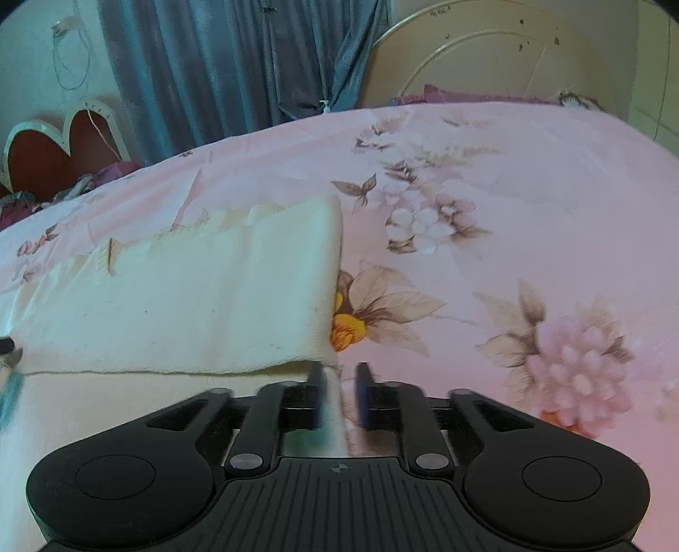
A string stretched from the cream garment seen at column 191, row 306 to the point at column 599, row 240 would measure fourteen inches.
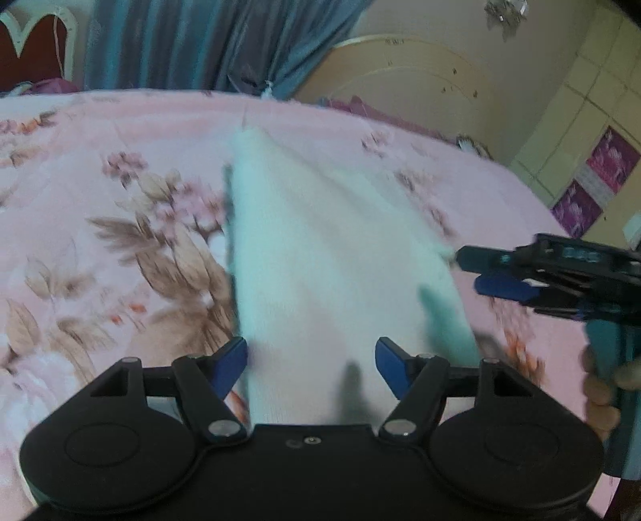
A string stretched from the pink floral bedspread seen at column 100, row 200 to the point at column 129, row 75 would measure fifty-five inches.
